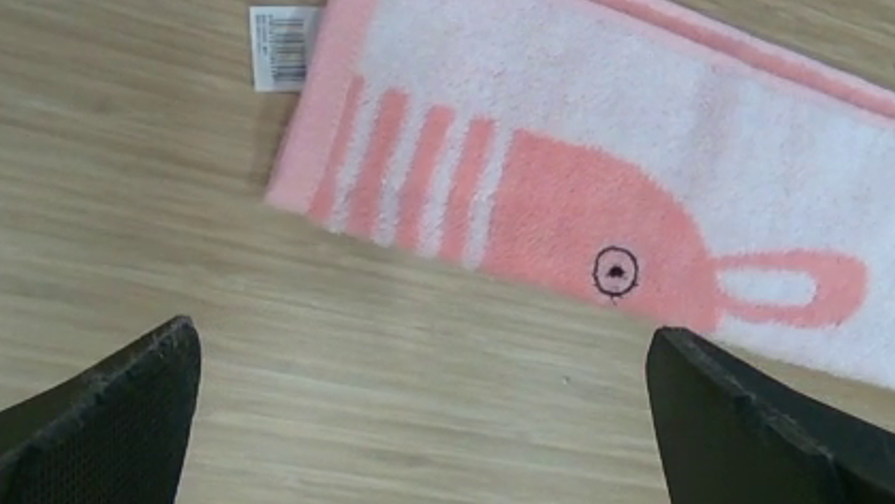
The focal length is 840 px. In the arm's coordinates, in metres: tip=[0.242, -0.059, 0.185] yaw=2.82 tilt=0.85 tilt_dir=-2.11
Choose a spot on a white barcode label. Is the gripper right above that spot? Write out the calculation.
White barcode label: pixel (280, 28)
Spot straight below the gripper: (325, 258)
Error right in the image: about -0.016 m
Error up in the image: about 0.085 m
Image right, in the arm's axes = (cos(yaw), sin(yaw)) = (cos(2.82), sin(2.82)) = (-0.949, 0.316)
Image up, in the arm's axes = (-sin(yaw), cos(yaw)) = (-0.316, -0.949)
Move = error right * image right + error up * image up = -0.016 * (-0.949, 0.316) + 0.085 * (-0.316, -0.949) = (-0.012, -0.086) m
New position = tip + move = (0.242, -0.059) + (-0.012, -0.086) = (0.230, -0.145) m
Distance to move = sqrt((-0.012)^2 + (-0.086)^2) = 0.087 m
Lined up (within 0.02 m)? 0.087 >= 0.02, so no
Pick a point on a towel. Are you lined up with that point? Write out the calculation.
Towel: pixel (517, 118)
Spot straight below the gripper: (325, 258)
Error right in the image: about 0.075 m
Error up in the image: about 0.054 m
Image right, in the arm's axes = (cos(yaw), sin(yaw)) = (cos(2.82), sin(2.82)) = (-0.949, 0.316)
Image up, in the arm's axes = (-sin(yaw), cos(yaw)) = (-0.316, -0.949)
Move = error right * image right + error up * image up = 0.075 * (-0.949, 0.316) + 0.054 * (-0.316, -0.949) = (-0.088, -0.028) m
New position = tip + move = (0.242, -0.059) + (-0.088, -0.028) = (0.154, -0.087) m
Distance to move = sqrt((-0.088)^2 + (-0.028)^2) = 0.092 m
Lined up (within 0.02 m)? 0.092 >= 0.02, so no
